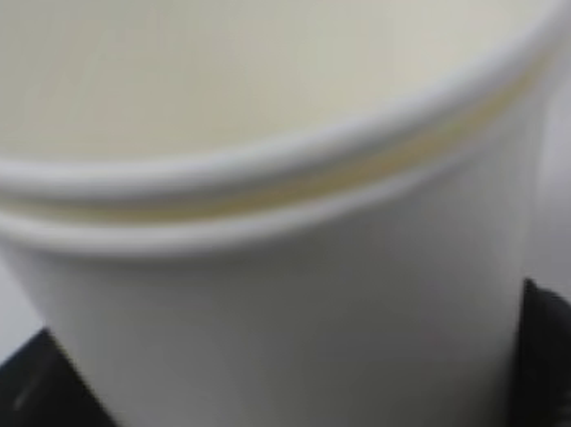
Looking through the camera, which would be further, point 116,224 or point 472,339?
point 472,339

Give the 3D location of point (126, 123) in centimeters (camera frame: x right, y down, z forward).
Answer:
(-2.3, -1.3, 11.7)

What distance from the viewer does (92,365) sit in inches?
3.47

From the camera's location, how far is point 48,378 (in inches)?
3.69

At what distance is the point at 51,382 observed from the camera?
9.3 cm

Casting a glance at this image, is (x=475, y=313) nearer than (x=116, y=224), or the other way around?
(x=116, y=224)

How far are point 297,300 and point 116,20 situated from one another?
60mm

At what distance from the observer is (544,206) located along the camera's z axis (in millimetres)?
193

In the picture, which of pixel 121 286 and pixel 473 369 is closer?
pixel 121 286

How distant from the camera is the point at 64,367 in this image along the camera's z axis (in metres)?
0.098

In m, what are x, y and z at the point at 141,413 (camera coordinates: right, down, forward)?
(-0.016, 0.022, 0.091)

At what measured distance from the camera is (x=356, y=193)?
0.209ft

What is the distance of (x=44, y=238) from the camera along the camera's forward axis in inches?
2.60

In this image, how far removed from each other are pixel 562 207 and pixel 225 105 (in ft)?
0.336

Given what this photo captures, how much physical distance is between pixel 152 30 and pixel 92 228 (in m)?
0.058

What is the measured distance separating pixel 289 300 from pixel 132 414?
33 mm

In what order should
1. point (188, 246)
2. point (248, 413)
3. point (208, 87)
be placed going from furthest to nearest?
point (208, 87) > point (248, 413) > point (188, 246)

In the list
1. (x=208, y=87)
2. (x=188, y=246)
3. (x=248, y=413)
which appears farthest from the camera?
(x=208, y=87)

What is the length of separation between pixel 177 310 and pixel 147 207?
0.040 ft

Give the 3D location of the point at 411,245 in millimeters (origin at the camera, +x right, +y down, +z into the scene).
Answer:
(11, 3, 70)

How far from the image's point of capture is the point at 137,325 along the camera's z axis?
0.243ft

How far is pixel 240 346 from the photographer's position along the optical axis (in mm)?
75
